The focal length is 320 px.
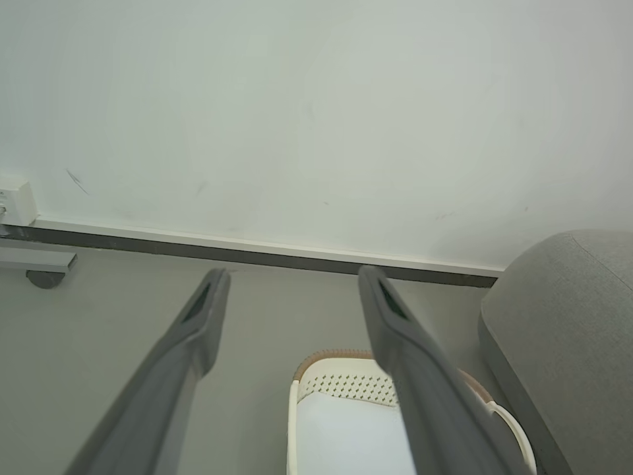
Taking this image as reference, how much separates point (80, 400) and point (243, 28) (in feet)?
2.166

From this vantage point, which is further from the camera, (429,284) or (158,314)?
(429,284)

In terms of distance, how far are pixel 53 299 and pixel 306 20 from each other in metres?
0.706

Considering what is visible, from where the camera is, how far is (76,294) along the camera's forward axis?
61.3 cm

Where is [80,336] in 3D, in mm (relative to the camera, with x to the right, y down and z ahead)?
(-432, 182, 543)

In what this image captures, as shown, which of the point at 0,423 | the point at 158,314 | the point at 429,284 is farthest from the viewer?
the point at 429,284

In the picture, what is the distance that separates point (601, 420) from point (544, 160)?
0.530 meters

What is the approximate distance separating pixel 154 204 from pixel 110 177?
0.102m

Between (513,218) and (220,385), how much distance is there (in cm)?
77.1

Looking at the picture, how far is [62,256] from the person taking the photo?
0.590 meters

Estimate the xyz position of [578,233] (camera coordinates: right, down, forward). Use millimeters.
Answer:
(443, -7, 574)

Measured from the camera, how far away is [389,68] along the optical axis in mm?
600

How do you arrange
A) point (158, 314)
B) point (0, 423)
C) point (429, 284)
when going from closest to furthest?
point (0, 423) → point (158, 314) → point (429, 284)

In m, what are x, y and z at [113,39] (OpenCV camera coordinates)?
(-0.340, -0.335, 0.515)

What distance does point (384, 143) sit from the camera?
2.234 feet

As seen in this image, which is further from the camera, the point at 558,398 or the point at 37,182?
the point at 37,182

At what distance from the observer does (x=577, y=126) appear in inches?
27.76

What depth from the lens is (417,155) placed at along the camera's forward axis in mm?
703

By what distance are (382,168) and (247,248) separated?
360 millimetres

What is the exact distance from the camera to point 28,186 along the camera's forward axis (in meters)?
0.627

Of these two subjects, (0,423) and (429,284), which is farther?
(429,284)

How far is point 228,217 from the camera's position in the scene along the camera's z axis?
73.9 centimetres

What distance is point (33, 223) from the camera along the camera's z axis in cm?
66.0
